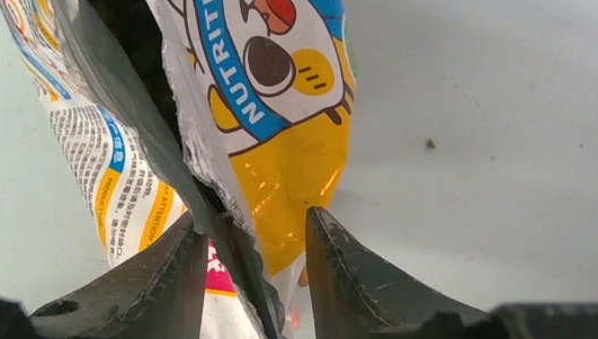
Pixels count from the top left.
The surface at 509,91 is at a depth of 0.475 metres.
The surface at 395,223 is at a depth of 0.469 metres.
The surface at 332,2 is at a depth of 0.233 metres.
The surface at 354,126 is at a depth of 0.430 metres.
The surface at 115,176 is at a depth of 0.213 metres.
